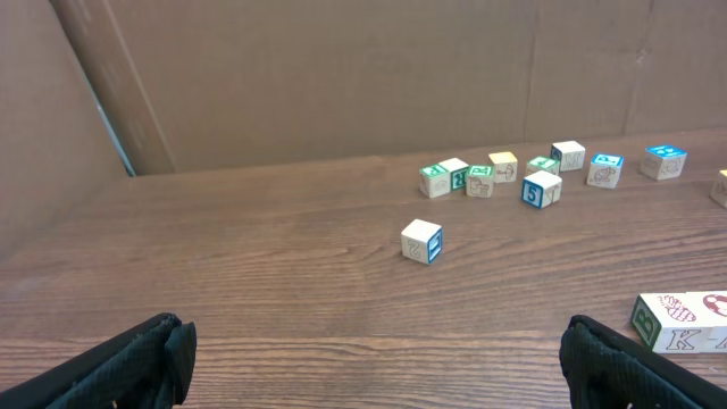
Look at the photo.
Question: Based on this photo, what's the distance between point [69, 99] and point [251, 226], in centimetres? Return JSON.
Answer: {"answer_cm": 44.0}

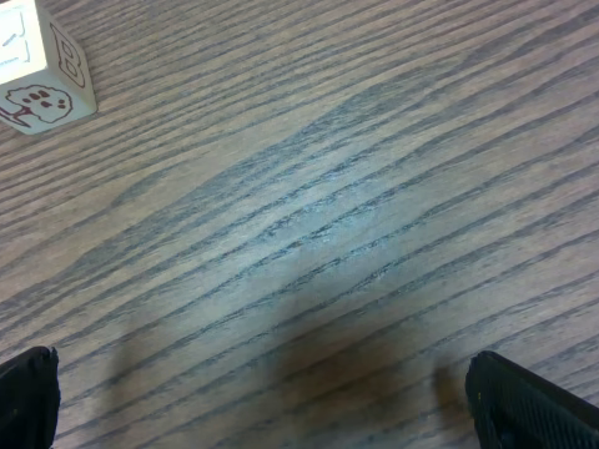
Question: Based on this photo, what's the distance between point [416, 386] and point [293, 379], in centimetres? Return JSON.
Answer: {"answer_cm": 3.7}

